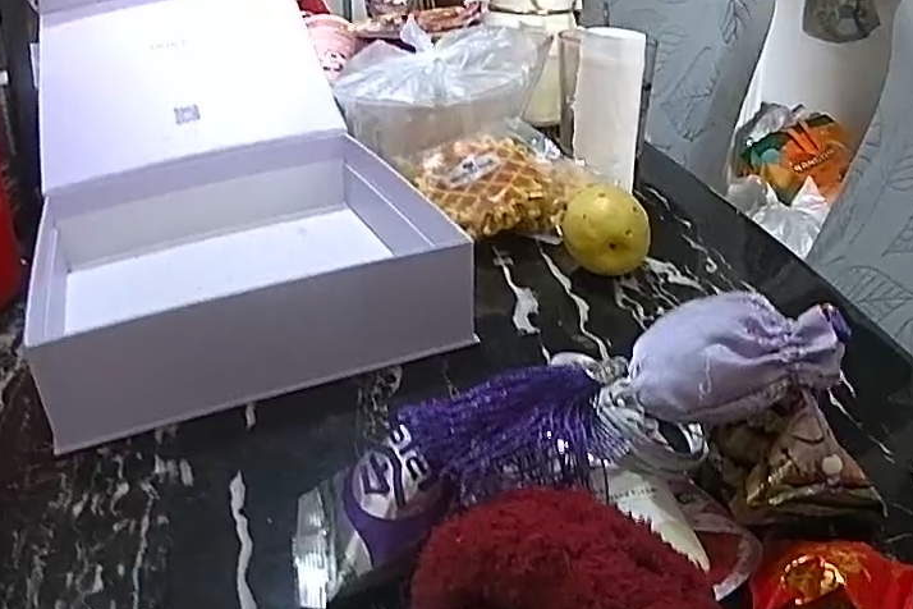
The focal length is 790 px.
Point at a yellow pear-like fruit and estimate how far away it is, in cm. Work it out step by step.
Position in the image: (605, 229)
Edges: (558, 230), (650, 230)
Size in pixels = 650 - 558 = 92 px
True size ≈ 5.5 cm
Depth = focal length · true size / size in pixels = 790 · 5.5 / 92 = 47.2 cm
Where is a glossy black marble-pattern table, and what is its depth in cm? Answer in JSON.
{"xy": [102, 552], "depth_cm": 28.0}
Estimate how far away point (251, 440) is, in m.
0.342
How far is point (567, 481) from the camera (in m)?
0.256
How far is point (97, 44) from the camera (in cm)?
52.4
